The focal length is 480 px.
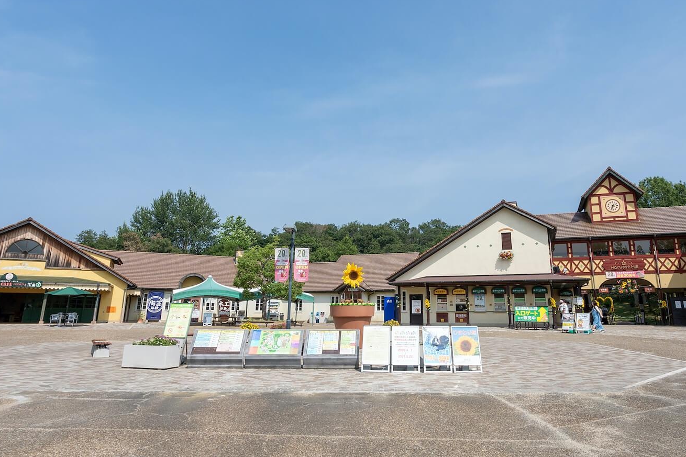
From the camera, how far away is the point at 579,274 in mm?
34765

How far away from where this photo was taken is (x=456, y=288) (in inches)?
1343

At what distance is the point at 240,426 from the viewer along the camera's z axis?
25.4 ft

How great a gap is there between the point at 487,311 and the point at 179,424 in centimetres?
2836

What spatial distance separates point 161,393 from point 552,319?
2589 cm

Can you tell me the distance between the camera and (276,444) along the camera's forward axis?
6.85 metres

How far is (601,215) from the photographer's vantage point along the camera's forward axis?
36.0m

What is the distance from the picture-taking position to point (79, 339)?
2396 cm

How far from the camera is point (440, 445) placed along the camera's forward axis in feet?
21.7

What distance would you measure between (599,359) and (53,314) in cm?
3667

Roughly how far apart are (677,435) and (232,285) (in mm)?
44479

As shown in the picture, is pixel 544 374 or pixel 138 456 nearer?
pixel 138 456

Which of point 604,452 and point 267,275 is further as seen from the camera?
point 267,275

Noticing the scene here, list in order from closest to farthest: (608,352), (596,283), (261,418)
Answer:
(261,418), (608,352), (596,283)

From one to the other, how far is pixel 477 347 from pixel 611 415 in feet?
16.4

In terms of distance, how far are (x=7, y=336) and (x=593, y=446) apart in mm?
27468

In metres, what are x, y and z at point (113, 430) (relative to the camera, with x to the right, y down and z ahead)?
(-3.35, 2.96, 7.65)

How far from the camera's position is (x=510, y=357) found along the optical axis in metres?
15.4

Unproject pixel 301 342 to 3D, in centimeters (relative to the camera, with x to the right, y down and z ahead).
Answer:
(-111, 319, 1404)

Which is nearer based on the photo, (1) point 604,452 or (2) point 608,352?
(1) point 604,452

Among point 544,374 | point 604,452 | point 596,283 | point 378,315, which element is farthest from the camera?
point 378,315

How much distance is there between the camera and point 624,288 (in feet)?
111

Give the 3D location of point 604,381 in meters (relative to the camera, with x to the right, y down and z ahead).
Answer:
(6.02, 3.51, 10.91)
